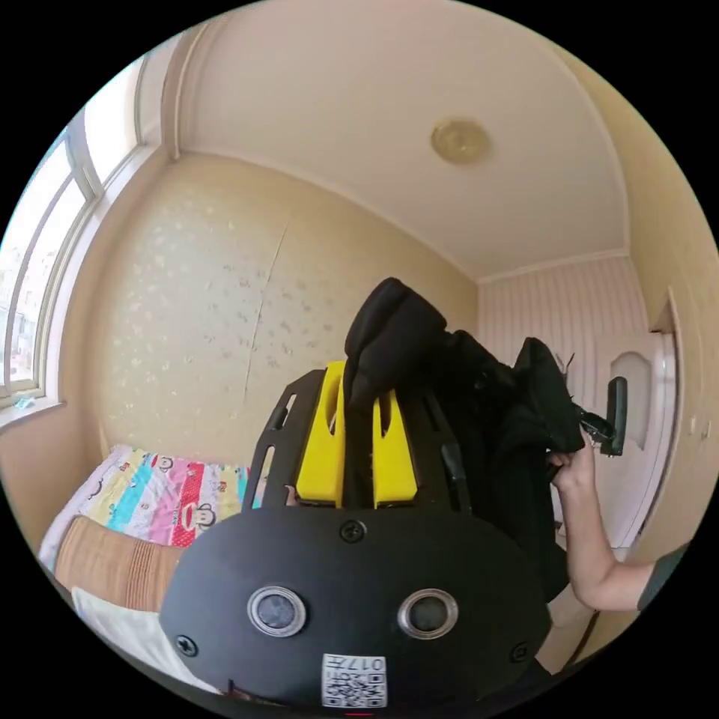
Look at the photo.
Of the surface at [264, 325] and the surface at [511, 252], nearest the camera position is the surface at [264, 325].
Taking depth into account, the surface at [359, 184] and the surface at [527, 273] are 2.51 meters apart.
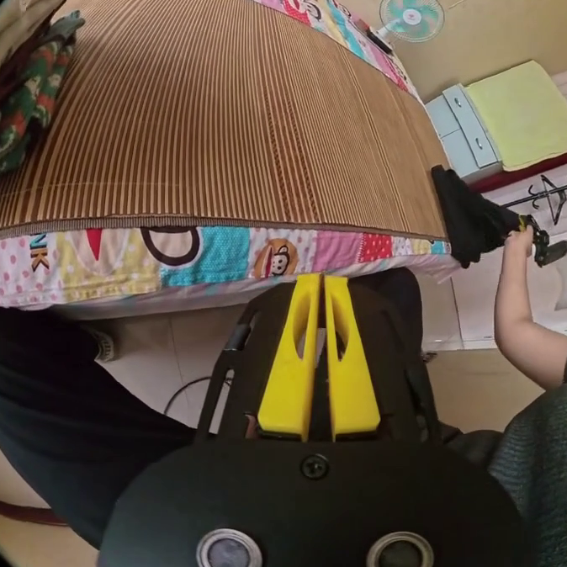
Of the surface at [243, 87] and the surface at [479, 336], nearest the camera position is the surface at [243, 87].
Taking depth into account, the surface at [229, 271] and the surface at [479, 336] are 2.91 meters apart.
